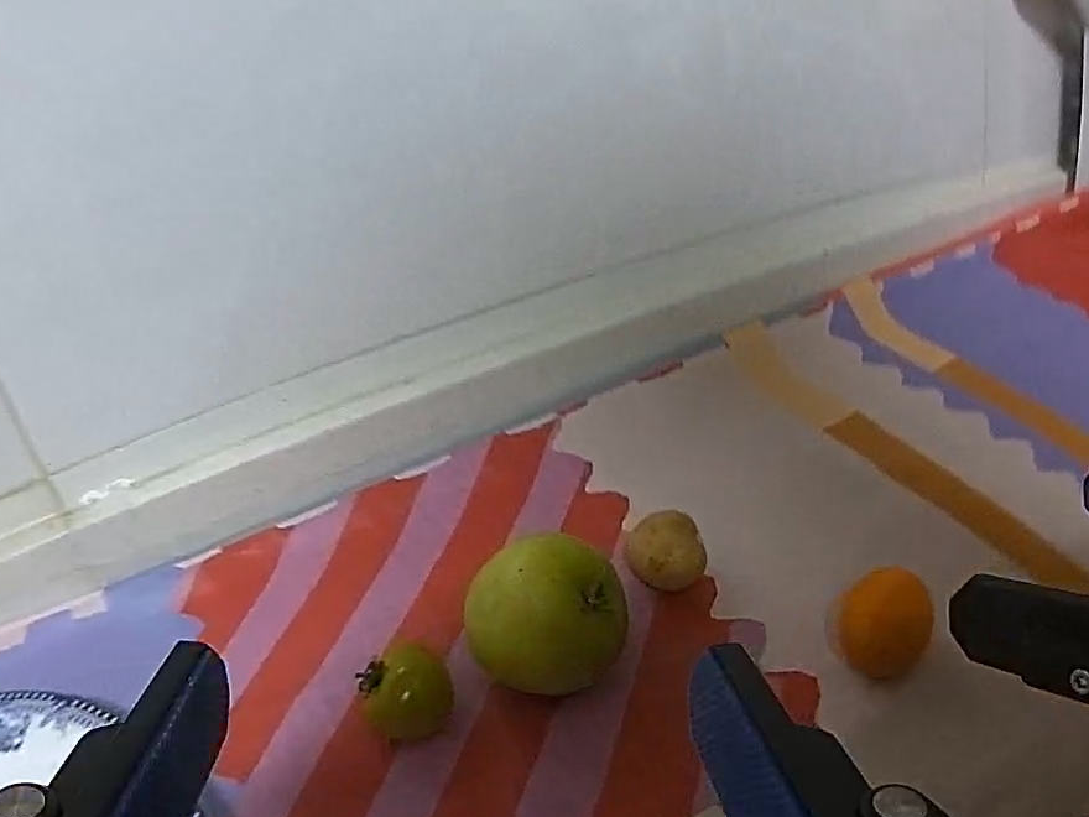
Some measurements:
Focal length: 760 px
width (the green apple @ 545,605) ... 4.9 cm.
